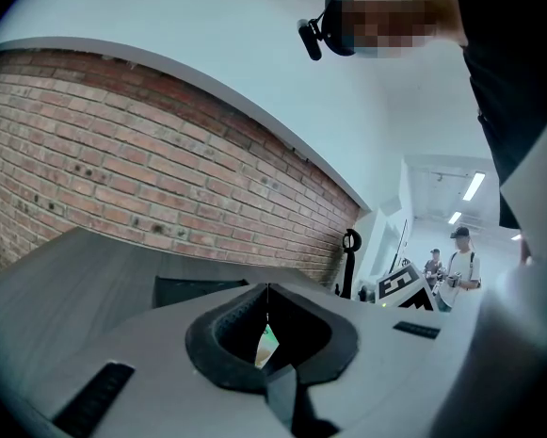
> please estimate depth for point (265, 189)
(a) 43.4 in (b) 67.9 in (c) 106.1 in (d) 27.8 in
(d)
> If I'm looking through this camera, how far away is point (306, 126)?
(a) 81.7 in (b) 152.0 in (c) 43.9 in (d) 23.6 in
(d)
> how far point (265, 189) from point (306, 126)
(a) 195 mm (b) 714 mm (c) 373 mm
(c)
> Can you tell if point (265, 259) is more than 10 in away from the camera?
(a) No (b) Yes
(b)
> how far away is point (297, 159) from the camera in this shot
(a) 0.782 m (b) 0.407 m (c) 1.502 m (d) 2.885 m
(a)
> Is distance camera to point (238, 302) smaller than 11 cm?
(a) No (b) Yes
(b)
